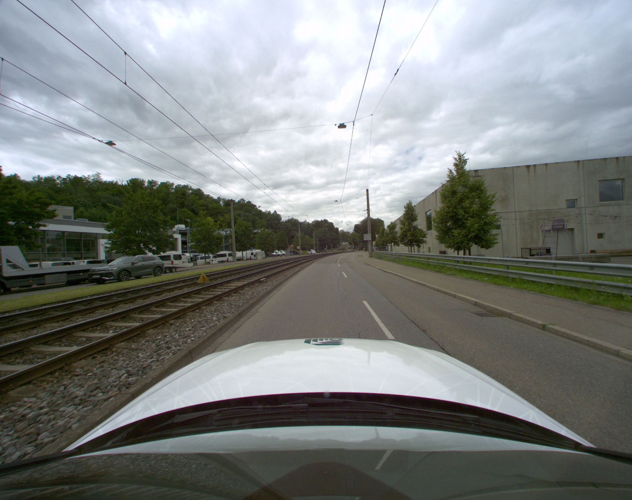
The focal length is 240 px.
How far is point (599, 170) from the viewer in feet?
60.0

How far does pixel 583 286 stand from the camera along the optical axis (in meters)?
6.00

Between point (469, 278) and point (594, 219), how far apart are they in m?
17.3

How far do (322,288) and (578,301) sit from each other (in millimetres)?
7057

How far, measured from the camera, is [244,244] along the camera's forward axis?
4864cm

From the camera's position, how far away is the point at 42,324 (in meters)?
5.57

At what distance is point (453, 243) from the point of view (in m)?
14.5

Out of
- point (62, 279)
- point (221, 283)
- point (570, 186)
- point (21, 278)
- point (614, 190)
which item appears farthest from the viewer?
point (614, 190)

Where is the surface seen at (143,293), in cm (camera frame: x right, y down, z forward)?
(-647, 164, 867)

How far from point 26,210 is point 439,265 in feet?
88.2

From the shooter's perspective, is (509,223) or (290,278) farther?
(509,223)

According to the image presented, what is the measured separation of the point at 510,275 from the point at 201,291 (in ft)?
39.7

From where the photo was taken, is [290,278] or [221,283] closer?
[221,283]

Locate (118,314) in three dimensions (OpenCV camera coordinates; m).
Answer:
(-5.01, 1.62, 5.86)

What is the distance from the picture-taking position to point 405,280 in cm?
1177

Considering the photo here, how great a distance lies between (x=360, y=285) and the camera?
32.3 feet

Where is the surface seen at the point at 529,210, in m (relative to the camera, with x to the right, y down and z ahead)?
(16.81, -3.05, 19.00)

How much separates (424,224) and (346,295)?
27.1 m

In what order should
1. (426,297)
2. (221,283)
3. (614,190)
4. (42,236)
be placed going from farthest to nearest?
(614,190), (42,236), (221,283), (426,297)

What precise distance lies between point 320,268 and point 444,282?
1180cm

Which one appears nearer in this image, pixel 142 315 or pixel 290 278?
pixel 142 315

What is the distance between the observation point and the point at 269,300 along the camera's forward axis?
23.5ft

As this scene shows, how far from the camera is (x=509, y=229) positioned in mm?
19249
